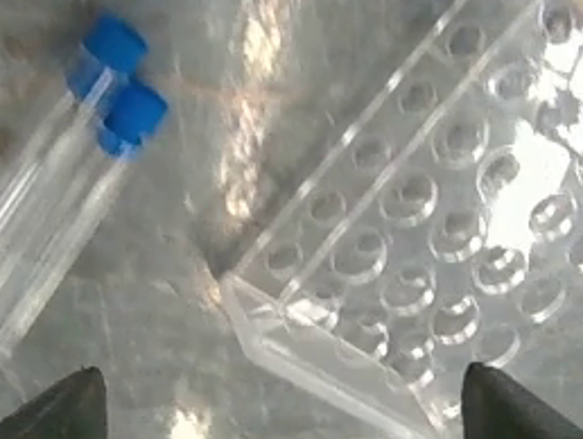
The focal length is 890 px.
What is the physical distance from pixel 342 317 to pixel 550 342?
0.082m

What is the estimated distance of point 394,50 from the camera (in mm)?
235

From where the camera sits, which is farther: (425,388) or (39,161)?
(425,388)

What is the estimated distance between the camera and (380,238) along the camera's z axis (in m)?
0.259

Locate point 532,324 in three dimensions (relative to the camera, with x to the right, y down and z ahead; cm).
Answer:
(8.1, 3.6, 29.5)

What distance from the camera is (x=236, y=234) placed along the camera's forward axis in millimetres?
246

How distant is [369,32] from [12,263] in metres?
0.110

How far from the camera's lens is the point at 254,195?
243 mm

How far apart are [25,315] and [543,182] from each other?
0.509ft

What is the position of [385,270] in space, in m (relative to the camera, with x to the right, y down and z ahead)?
(0.028, 0.016, 0.265)

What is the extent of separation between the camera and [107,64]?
0.202m

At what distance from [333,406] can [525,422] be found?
18.2cm

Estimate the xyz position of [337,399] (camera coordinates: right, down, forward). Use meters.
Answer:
(0.015, 0.057, 0.280)

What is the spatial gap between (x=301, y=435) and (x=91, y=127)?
0.127 metres

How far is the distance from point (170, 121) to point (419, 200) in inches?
3.00

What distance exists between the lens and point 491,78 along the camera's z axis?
24.4 cm

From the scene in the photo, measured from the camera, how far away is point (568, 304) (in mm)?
296

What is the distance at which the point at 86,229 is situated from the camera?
0.233 m

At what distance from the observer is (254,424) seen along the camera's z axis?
0.921ft
